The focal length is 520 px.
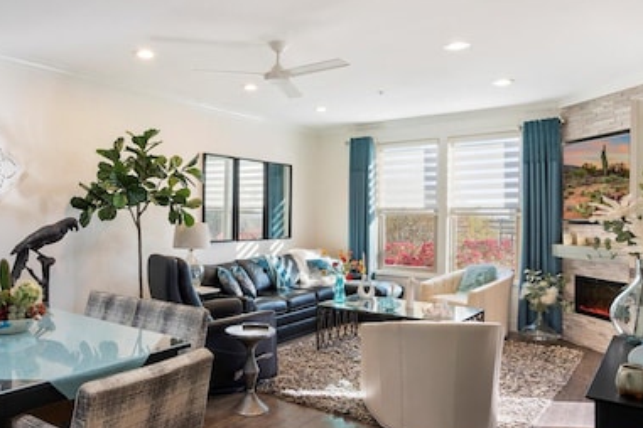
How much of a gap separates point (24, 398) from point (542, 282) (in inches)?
215

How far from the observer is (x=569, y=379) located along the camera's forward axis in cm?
468

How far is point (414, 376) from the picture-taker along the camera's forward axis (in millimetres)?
3138

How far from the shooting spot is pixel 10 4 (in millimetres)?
2924

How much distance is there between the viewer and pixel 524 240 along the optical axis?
6314mm

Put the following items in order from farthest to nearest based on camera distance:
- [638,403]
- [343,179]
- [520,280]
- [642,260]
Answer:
[343,179], [520,280], [642,260], [638,403]

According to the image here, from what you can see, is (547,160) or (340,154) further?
(340,154)

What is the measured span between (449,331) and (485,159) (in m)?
4.18

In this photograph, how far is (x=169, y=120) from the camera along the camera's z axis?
17.8 ft

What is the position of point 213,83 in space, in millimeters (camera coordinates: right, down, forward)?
(-1046, -1254, 4930)

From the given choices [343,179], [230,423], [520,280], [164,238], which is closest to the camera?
[230,423]

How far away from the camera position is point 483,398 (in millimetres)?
3157

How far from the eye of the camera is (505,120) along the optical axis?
653cm

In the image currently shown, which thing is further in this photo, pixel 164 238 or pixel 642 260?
pixel 164 238

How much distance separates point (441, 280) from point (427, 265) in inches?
46.6

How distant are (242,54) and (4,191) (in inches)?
84.9

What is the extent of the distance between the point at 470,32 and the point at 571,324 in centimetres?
377

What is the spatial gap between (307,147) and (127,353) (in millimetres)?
5845

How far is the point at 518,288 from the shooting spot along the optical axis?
250 inches

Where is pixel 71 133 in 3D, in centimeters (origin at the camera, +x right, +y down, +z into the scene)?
(-223, -72, 443)

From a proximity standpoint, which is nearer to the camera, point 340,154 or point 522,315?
point 522,315

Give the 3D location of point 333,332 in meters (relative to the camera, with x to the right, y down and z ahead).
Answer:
(0.11, 1.30, 5.79)

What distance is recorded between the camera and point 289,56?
4.07m
